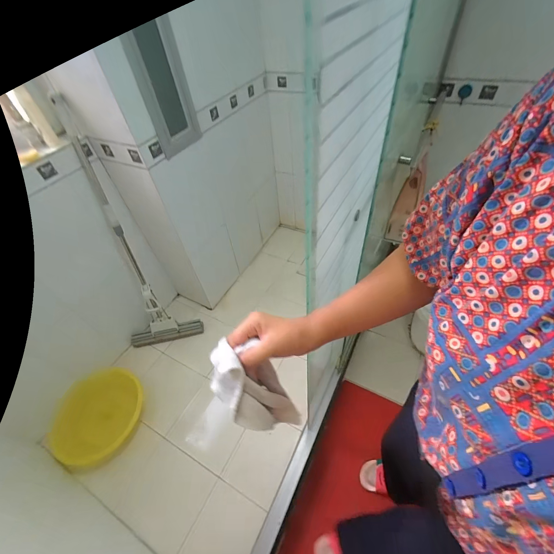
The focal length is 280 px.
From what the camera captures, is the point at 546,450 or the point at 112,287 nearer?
the point at 546,450

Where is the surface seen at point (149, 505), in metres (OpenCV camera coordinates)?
(-0.477, 0.854, 1.037)

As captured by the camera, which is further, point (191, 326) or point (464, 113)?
point (191, 326)

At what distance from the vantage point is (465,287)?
237 millimetres

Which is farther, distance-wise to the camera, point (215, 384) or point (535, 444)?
point (215, 384)

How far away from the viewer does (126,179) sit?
45.15 inches

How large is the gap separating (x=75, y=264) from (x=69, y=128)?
0.57 meters

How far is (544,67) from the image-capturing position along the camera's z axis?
0.95 meters

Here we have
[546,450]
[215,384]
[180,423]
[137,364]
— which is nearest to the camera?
[546,450]

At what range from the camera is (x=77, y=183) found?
3.493 ft

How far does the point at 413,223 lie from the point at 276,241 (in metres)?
1.70

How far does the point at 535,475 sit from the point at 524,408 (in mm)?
39

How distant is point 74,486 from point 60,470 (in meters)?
0.12

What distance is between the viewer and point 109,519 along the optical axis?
1008 mm

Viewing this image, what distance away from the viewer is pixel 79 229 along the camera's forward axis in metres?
1.21

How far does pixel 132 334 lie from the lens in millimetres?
1515

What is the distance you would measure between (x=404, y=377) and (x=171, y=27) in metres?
1.75

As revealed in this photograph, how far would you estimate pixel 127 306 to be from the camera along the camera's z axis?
1.40 metres

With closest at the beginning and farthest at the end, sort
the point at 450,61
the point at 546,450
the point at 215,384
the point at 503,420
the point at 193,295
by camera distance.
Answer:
the point at 546,450 → the point at 503,420 → the point at 215,384 → the point at 450,61 → the point at 193,295

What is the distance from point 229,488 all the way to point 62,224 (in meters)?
1.26

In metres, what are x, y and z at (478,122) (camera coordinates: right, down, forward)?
(0.749, -0.576, 1.035)

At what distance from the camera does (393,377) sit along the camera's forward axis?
4.255ft

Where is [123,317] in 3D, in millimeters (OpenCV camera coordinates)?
(-782, 209, 1421)
